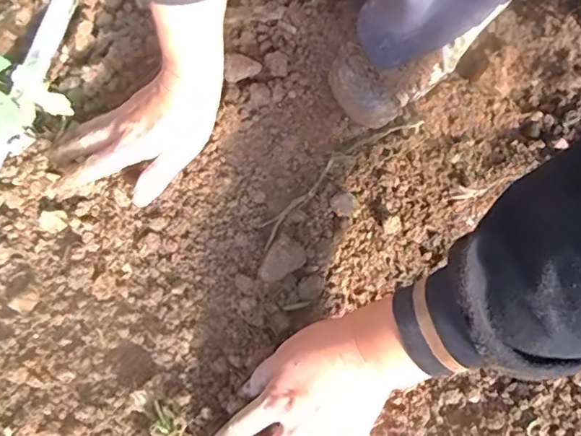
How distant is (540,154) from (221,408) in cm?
35.8

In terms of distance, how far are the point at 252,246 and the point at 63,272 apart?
6.68 inches

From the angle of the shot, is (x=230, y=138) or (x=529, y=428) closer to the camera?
(x=529, y=428)

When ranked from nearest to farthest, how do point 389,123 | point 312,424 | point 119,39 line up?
point 312,424 → point 389,123 → point 119,39

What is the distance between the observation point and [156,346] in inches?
17.54

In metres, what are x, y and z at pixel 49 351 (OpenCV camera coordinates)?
(-0.204, 0.114, 0.458)

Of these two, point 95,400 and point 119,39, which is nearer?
point 95,400

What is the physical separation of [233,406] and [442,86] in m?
0.333

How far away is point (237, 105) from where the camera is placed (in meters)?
0.491

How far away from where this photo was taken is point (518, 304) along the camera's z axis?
26.4cm

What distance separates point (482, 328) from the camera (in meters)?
0.273

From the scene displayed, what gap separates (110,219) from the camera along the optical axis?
0.469 m

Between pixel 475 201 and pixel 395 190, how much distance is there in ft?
0.233

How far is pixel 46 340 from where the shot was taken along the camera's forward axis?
0.462m

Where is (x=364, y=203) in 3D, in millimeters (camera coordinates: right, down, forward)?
(66, -13, 461)

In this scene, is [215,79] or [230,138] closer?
[215,79]

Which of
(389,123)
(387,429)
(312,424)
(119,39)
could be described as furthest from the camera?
(119,39)

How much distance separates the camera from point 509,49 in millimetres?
466

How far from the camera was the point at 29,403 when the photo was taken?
440mm

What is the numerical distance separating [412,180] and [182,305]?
22.8cm

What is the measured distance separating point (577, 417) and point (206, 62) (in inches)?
16.10

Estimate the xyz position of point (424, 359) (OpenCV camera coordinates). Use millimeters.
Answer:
(82, 87, 317)

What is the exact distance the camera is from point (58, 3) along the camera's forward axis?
539 millimetres
